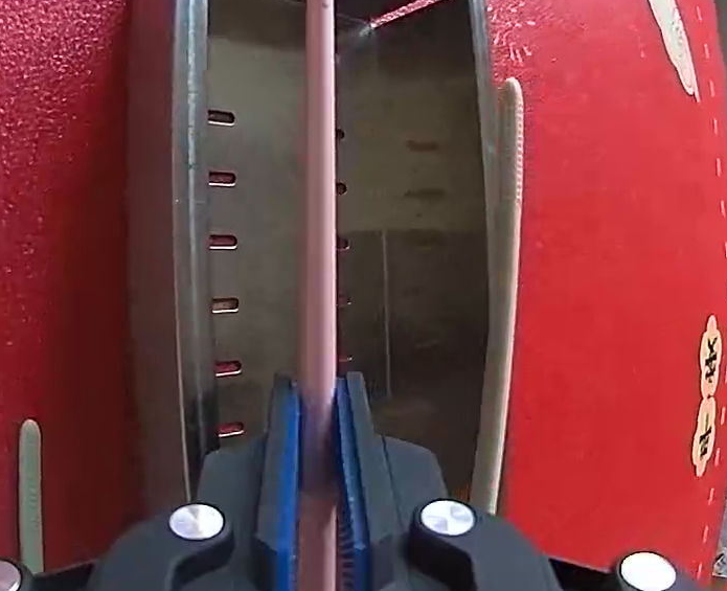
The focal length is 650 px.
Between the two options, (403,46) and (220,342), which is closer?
(220,342)

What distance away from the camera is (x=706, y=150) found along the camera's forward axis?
0.425 m

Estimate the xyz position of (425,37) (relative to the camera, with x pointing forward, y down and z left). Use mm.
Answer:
(180, -76, -19)

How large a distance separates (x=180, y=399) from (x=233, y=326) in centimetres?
5.0

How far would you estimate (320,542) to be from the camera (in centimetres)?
11.4

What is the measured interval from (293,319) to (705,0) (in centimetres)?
49.2

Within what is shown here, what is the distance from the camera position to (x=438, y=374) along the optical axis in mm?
185

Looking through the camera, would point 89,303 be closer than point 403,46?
Yes

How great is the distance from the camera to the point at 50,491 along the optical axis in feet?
0.428

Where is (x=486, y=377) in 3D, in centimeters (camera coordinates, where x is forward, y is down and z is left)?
(17.3, 2.2, -3.4)

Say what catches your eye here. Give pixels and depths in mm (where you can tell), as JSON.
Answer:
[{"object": "long steel tray", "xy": [158, 153]}, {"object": "cream chopstick", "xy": [508, 237], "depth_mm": 168}, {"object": "pink chopstick", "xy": [319, 153], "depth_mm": 121}]

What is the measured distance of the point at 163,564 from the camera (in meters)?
0.071

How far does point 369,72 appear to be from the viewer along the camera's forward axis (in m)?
0.193

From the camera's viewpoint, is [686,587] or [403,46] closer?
[686,587]

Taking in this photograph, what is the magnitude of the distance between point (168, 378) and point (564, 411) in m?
0.205

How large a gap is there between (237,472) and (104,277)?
0.067m

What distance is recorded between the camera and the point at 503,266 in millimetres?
169

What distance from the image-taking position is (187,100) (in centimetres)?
10.9
